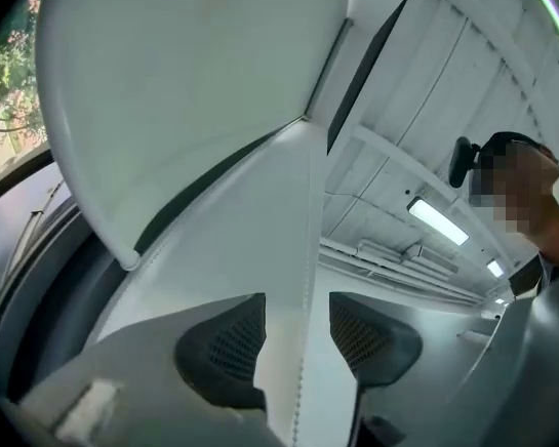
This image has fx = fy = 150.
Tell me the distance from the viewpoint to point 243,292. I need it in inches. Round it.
~7 inches
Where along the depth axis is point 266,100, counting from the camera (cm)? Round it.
~31 centimeters
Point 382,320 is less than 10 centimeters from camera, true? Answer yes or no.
yes
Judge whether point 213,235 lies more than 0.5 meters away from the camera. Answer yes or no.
no
